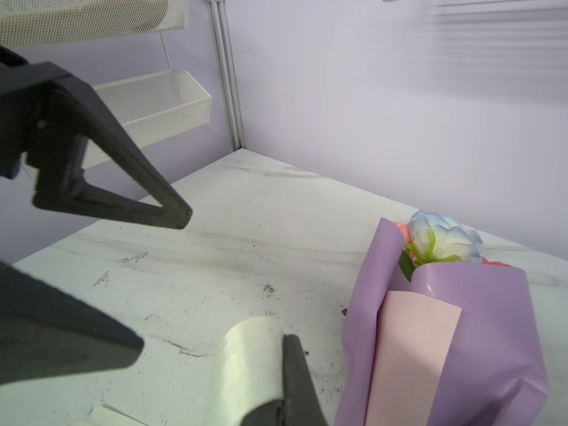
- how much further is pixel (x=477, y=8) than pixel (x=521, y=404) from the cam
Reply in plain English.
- The depth gap between pixel (x=521, y=404) and the farther pixel (x=477, y=8) is 16.1 cm.
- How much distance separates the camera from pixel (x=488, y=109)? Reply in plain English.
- The camera is separated from pixel (x=488, y=109) by 37.3 cm.
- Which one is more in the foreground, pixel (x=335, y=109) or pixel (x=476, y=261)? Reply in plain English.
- From the camera's viewpoint, the closer of pixel (x=335, y=109) and pixel (x=476, y=261) is pixel (x=476, y=261).
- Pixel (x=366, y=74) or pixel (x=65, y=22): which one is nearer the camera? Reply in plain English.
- Out of pixel (x=366, y=74) and pixel (x=65, y=22), closest to the camera is pixel (x=65, y=22).
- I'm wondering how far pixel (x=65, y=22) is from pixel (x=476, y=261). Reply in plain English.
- The actual distance between pixel (x=476, y=261) and pixel (x=65, y=22) is close to 60.5 cm.
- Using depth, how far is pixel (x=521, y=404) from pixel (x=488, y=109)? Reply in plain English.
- The actual distance between pixel (x=521, y=404) and pixel (x=488, y=109) is close to 36.2 cm.
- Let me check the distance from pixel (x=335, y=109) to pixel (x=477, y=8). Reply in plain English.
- The vector from pixel (x=335, y=109) to pixel (x=477, y=8) has a length of 25.4 cm.
